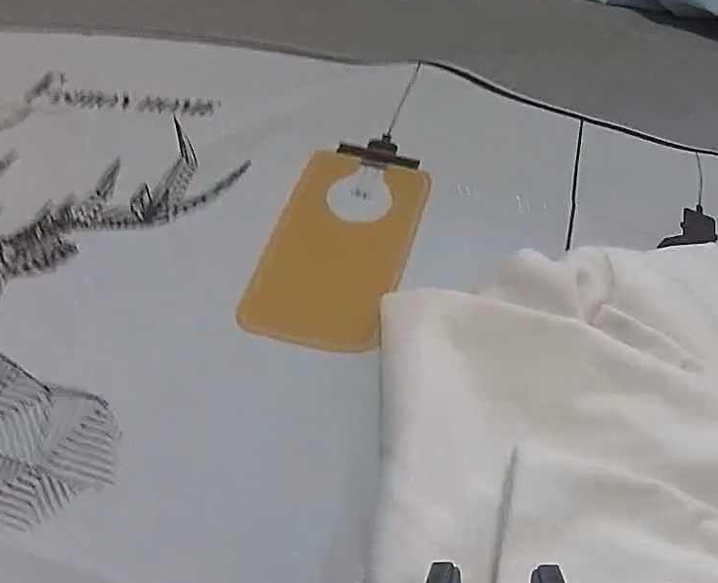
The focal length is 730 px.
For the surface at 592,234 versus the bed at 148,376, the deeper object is the surface at 592,234.
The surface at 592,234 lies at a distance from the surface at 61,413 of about 22.9 centimeters.
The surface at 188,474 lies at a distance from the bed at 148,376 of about 4.2 centimeters.
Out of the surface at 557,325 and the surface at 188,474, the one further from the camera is the surface at 557,325.
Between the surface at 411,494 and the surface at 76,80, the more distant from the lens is the surface at 76,80.
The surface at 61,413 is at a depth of 24.1 centimeters.
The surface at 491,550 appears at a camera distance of 21.4 centimeters.
